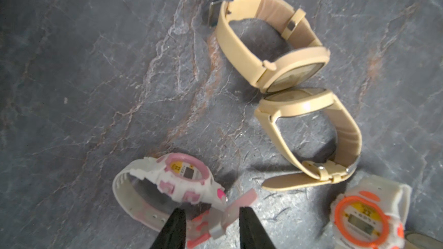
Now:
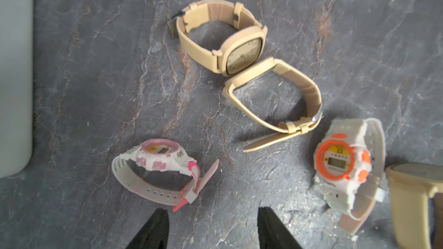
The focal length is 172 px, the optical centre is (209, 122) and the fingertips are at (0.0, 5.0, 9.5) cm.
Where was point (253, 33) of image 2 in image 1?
[320, 55]
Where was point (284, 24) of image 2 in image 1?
[335, 51]
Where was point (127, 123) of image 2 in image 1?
[121, 114]
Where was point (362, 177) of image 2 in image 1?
out of view
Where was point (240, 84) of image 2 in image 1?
[290, 114]
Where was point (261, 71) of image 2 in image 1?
[319, 107]
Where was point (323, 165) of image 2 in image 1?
[342, 221]
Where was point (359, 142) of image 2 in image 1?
[394, 211]
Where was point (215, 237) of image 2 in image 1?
out of view
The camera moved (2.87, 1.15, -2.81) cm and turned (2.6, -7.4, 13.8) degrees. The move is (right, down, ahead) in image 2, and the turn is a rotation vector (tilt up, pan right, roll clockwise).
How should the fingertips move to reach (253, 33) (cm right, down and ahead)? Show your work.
In image 1: (320, 55)
Lens distortion: small
With the camera's turn undone = (320, 55) rotated by (-2.6, 7.4, -13.8) degrees = (331, 29)
Parallax in x = 331 - 253 = 78 px
Pixels from centre = 331 - 209 = 122 px
Depth = (focal length × move right - pixels from centre × move ahead) / parallax = (172 × 2.87 - 122 × (-2.81)) / 78 = (493.64 - (-342.82)) / 78 = 836.46 / 78 = 10.7 cm
Right of the camera ≈ 2.7 cm
Down from the camera ≈ -5.2 cm
Offset = (right, down, depth) - fingertips = (2.7, -5.2, 10.7) - (0.0, 5.0, 9.5) = (2.7, -10.2, 1.2) cm
Between the fingers? no
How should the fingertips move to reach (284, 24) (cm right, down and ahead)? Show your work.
In image 1: (335, 51)
Lens distortion: small
With the camera's turn undone = (335, 51) rotated by (-2.6, 7.4, -13.8) degrees = (347, 20)
Parallax in x = 347 - 284 = 63 px
Pixels from centre = 347 - 209 = 138 px
Depth = (focal length × move right - pixels from centre × move ahead) / parallax = (172 × 2.87 - 138 × (-2.81)) / 63 = (493.64 - (-387.78)) / 63 = 881.42 / 63 = 14.0 cm
Right of the camera ≈ 6.1 cm
Down from the camera ≈ -7.5 cm
Offset = (right, down, depth) - fingertips = (6.1, -7.5, 14.0) - (0.0, 5.0, 9.5) = (6.1, -12.5, 4.5) cm
Between the fingers? no
